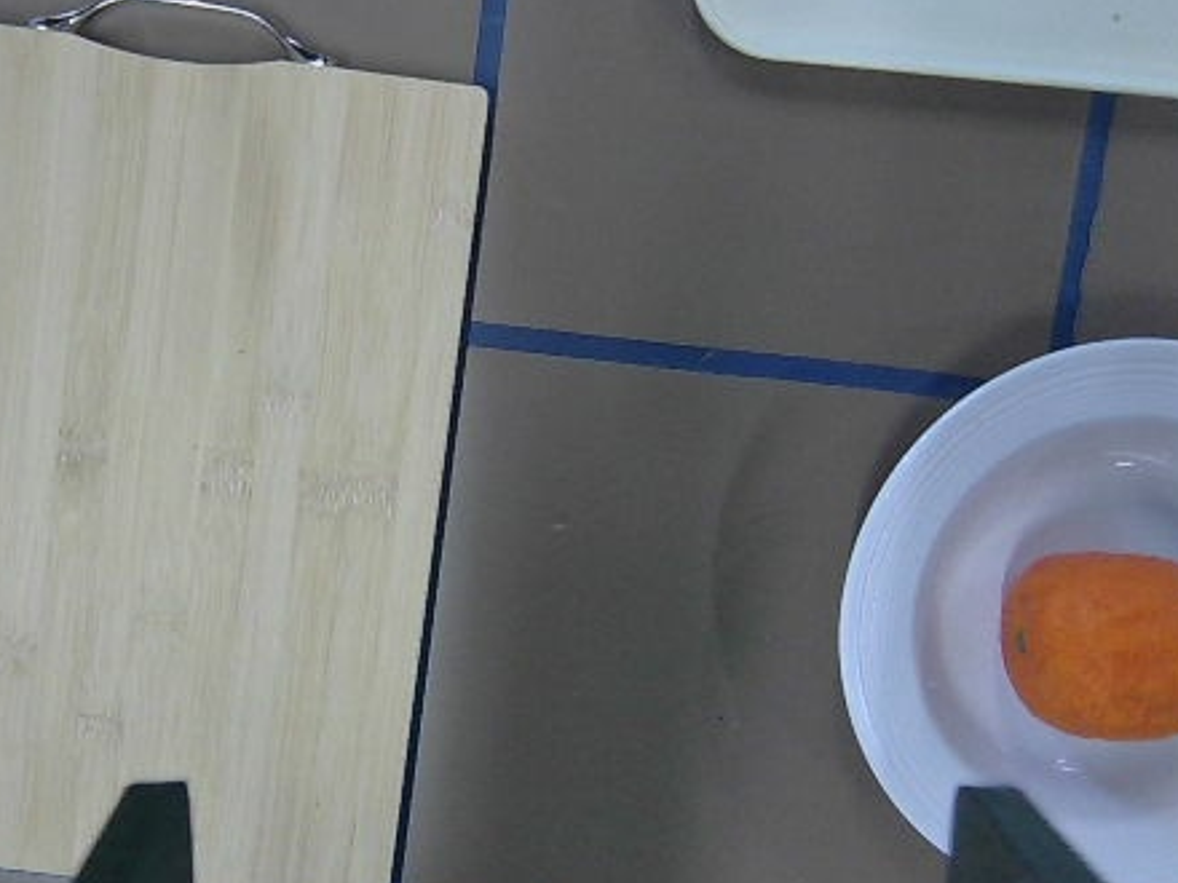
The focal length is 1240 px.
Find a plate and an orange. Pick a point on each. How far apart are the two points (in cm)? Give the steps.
Plate: pixel (1155, 448), depth ≈ 48.3 cm
Orange: pixel (1115, 635), depth ≈ 44.3 cm
Gap across the image ≈ 7.5 cm
Depth gap = 48.3 - 44.3 = 4.0 cm
Straight-line distance = sqrt(gap across the image^2 + depth gap^2) = sqrt(7.5^2 + 4.0^2) = 8.5 cm
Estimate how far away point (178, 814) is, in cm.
14.2
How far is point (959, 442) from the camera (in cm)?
46.8
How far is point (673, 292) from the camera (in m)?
0.491
